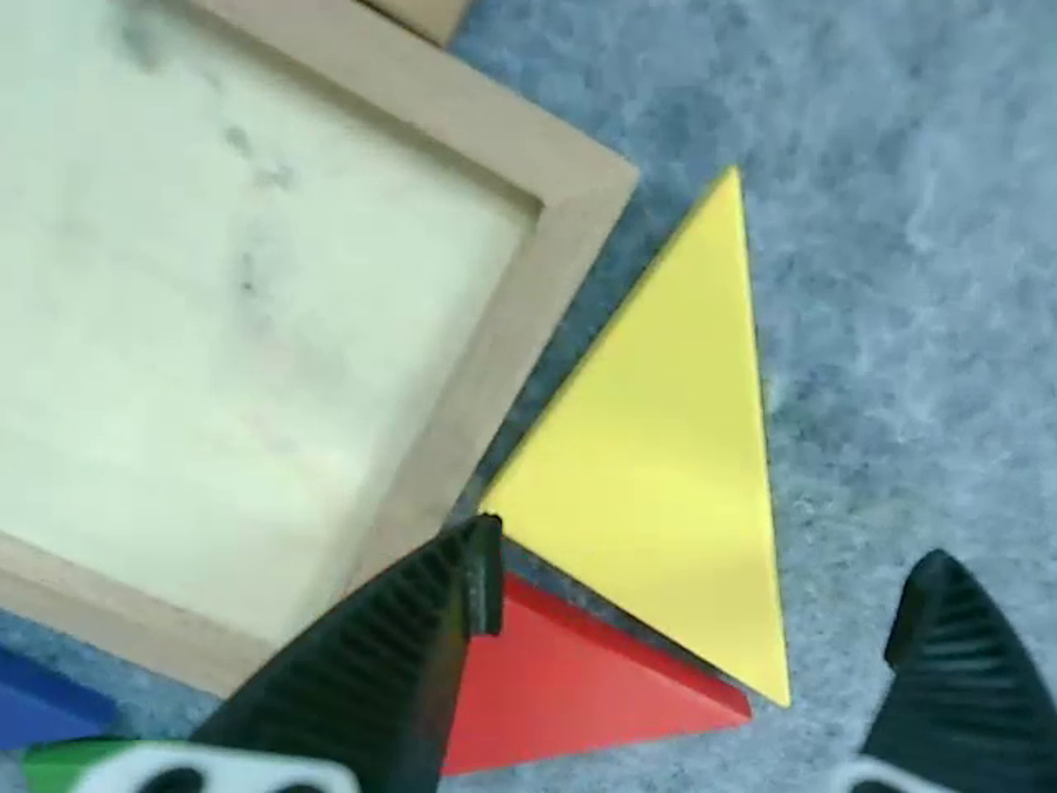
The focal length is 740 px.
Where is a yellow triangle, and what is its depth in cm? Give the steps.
Position in the image: (636, 483)
Endpoints: (510, 461), (763, 436)
Apparent span = sqrt((763 - 510)^2 + (461 - 436)^2) = 254 px
Real span ≈ 4.1 cm
Distance from the camera = focal length * real span / apparent span = 740 * 4.1 / 254 = 11.9 cm
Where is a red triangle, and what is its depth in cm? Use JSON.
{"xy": [564, 684], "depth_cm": 14.0}
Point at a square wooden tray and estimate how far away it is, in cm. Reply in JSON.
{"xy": [299, 246], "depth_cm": 11.5}
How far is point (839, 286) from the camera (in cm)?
11.7
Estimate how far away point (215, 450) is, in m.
0.131
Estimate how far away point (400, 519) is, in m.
0.128
